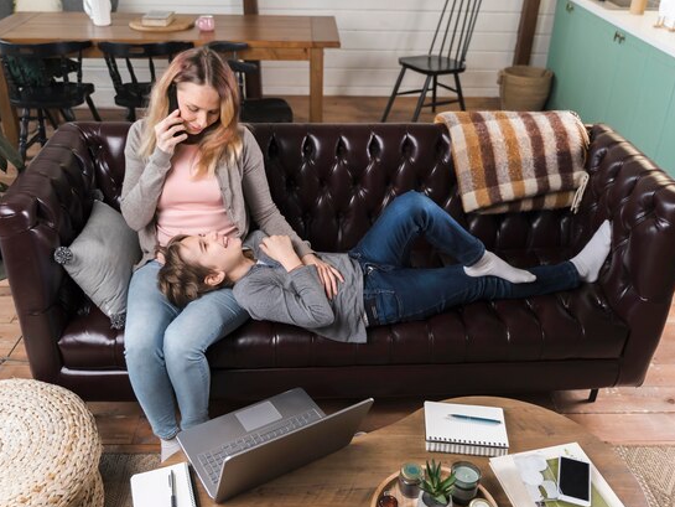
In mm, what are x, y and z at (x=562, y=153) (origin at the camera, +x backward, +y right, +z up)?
(-2352, 803, 357)

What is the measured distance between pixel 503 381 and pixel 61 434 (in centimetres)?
130

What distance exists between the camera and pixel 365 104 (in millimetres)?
5078

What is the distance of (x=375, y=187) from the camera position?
2.39m

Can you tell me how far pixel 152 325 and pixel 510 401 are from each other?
101cm

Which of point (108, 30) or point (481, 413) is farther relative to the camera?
point (108, 30)

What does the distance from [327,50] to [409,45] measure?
625 mm

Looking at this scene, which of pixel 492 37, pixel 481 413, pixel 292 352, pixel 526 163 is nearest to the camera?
pixel 481 413

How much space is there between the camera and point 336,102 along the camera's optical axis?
201 inches

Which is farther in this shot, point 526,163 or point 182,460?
point 526,163

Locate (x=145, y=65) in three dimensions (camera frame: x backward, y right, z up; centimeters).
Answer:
(-488, -142, 139)

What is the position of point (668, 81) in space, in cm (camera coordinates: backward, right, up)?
(-326, 163, 85)

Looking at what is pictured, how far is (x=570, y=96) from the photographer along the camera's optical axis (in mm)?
4487

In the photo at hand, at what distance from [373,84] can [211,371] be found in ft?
12.1

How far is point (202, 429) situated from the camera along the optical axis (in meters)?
1.61

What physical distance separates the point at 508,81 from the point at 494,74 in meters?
0.60

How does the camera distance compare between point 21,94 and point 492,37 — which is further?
point 492,37

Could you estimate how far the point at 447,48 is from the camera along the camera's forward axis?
5025 mm

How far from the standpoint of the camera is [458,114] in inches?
95.1

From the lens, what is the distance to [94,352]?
1955mm

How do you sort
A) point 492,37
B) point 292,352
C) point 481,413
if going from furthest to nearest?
point 492,37
point 292,352
point 481,413

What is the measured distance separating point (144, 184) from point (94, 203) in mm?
297

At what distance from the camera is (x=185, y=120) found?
2014mm
